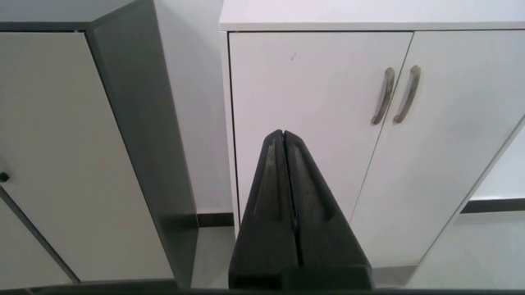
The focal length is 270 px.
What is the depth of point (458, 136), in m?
0.433
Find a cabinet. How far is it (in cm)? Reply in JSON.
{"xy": [320, 98], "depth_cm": 37.5}
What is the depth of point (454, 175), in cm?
48.9
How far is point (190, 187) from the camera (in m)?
0.828
